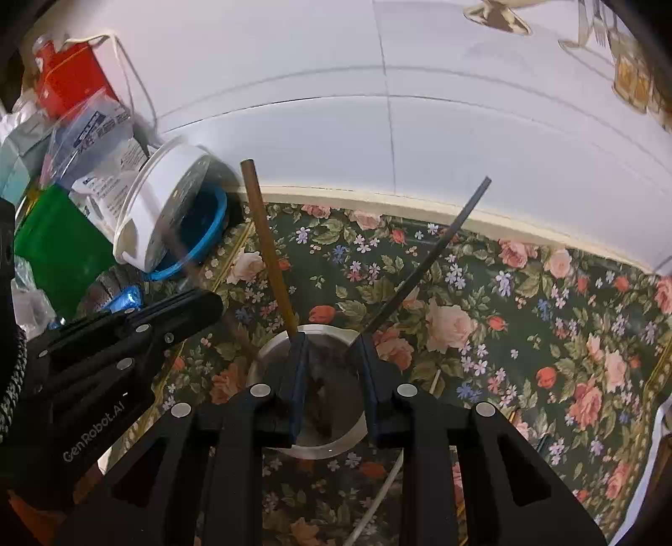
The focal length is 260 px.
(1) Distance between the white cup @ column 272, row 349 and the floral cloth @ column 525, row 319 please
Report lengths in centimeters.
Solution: 26.4 cm.
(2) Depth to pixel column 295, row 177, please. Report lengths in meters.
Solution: 0.331 m.
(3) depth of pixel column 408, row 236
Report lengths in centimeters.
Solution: 30.9 cm.
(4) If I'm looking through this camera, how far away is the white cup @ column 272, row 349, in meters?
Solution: 0.177 m.
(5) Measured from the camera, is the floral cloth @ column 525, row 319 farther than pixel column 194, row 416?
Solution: Yes.
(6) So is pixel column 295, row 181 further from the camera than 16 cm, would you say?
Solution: Yes.
